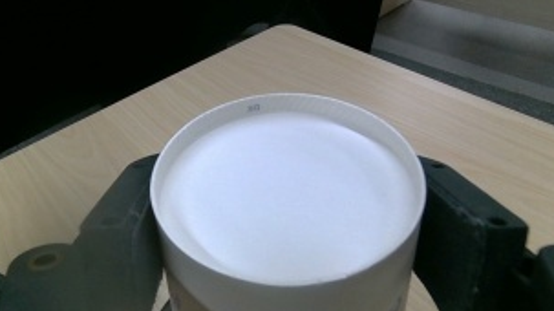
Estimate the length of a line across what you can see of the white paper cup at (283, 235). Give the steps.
Actual size: about 4.6 cm
Endpoints: (161, 235), (415, 235)
Size in pixels = 415 - 161 = 254 px
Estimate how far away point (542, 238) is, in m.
0.292
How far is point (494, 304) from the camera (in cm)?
7.4
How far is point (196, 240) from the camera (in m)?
0.074
